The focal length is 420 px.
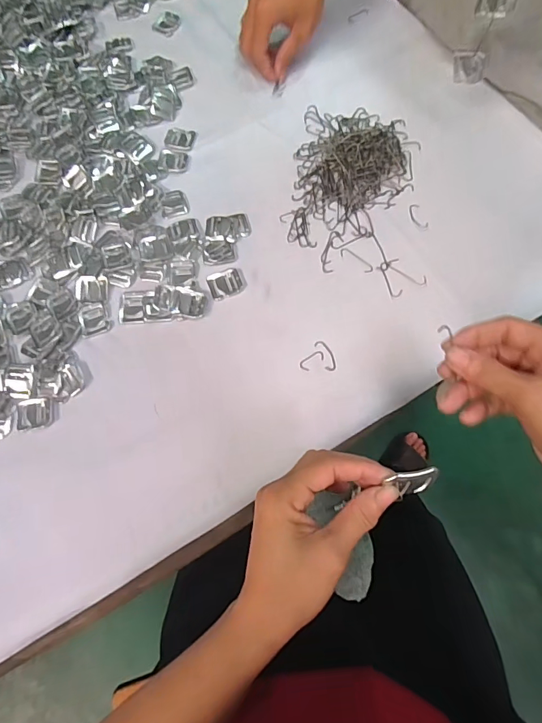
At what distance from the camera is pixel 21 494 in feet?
1.255

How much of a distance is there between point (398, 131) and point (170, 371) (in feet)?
1.294

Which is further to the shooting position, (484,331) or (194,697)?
(484,331)

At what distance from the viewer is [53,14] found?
57.5 cm

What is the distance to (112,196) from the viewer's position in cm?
48.5

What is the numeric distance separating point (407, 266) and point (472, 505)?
965 mm

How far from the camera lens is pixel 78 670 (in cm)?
104.5

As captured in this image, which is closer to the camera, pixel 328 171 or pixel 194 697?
pixel 194 697

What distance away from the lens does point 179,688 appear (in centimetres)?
23.6

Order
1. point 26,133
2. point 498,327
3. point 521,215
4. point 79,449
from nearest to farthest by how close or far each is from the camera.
point 498,327 < point 79,449 < point 521,215 < point 26,133

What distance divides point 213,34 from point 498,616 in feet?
4.518

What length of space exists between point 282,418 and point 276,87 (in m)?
0.429

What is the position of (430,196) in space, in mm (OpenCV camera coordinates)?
(181, -188, 479)

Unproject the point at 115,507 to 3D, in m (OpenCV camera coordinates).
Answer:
(-0.140, 0.132, 0.379)

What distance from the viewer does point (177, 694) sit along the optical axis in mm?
235

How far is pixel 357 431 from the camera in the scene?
0.395 meters

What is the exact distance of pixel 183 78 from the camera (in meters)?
0.547

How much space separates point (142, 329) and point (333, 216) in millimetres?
243

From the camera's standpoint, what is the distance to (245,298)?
1.454 feet

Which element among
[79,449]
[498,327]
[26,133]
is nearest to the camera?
[498,327]

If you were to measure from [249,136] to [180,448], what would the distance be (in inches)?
15.07

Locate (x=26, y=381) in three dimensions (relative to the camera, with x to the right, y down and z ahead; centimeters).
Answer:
(-24.1, 2.0, 41.4)
